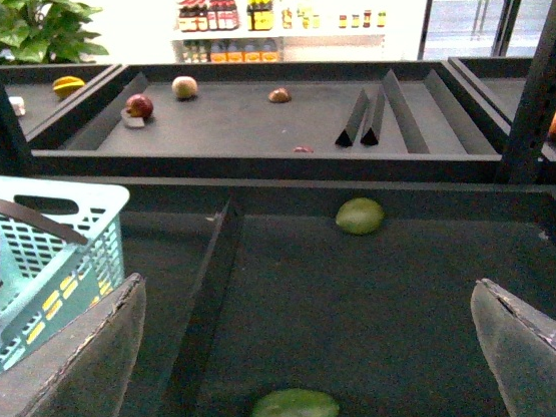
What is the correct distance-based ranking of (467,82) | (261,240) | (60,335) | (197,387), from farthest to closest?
(467,82) → (261,240) → (197,387) → (60,335)

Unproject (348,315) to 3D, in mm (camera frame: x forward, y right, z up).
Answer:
(614, 107, -163)

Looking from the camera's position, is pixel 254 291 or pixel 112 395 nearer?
pixel 112 395

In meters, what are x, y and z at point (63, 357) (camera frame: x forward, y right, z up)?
(0.069, -0.037, -0.026)

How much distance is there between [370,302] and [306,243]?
0.569 ft

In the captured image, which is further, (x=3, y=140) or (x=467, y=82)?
(x=467, y=82)

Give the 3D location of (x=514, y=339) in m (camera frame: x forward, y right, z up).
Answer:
(0.084, 0.050, -0.028)

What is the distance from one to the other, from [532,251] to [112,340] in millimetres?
796

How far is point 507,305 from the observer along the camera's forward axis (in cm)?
8.7

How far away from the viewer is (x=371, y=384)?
511 millimetres

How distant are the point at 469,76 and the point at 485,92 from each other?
0.445 ft

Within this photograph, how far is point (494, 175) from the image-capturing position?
2.619ft

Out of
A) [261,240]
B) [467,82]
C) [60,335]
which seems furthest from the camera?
[467,82]

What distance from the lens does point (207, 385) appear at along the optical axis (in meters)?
0.518

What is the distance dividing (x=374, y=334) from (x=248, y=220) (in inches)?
13.72

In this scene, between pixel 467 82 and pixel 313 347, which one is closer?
pixel 313 347

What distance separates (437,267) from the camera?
68.5 centimetres

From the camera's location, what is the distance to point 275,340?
1.903ft

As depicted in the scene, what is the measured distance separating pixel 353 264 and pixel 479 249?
23.5 cm

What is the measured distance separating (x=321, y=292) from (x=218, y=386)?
222mm

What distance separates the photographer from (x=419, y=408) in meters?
0.482

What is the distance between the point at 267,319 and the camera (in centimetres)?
61.3

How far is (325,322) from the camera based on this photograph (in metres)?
0.605
